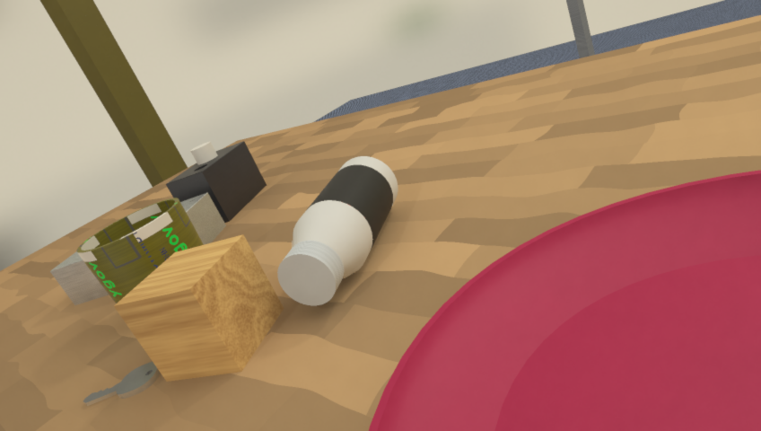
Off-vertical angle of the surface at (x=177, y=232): 1°
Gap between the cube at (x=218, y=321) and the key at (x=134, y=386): 9 millimeters
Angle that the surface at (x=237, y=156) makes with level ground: 90°
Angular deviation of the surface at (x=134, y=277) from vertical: 2°
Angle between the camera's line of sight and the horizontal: 21°
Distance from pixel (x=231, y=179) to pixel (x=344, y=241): 276 millimeters
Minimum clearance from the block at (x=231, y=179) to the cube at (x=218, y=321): 196 millimeters
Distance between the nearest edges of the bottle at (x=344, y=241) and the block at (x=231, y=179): 171 millimeters
